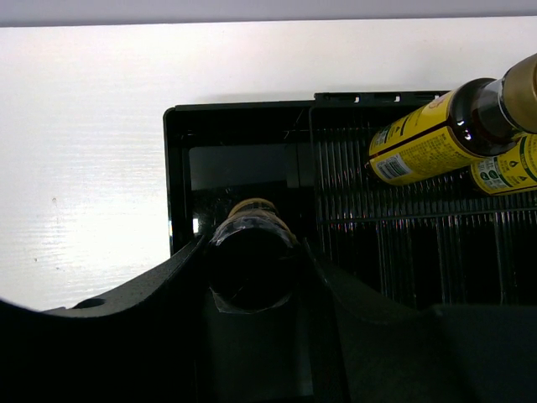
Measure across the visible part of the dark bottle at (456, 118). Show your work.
True span ≈ 3.5 cm
Edges: (446, 94), (474, 161)
Apparent span = sqrt((474 - 446)^2 + (161 - 94)^2) = 73 px
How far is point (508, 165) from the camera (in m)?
0.208
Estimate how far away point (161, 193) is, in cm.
23.3
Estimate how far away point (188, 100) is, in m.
0.239
